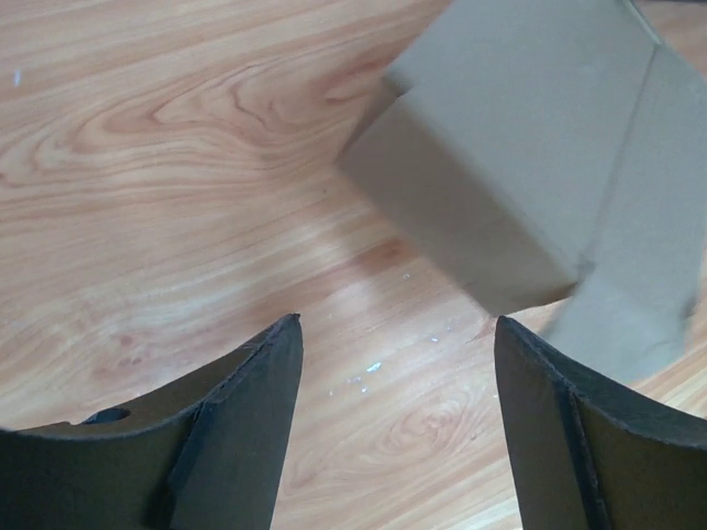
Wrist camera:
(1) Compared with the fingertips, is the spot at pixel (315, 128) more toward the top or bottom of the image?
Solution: Top
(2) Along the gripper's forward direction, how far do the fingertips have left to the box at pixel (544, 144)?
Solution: 7.0 cm
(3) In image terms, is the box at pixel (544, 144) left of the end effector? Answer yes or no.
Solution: No
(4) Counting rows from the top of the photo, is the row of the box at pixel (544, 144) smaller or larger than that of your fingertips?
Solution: Smaller
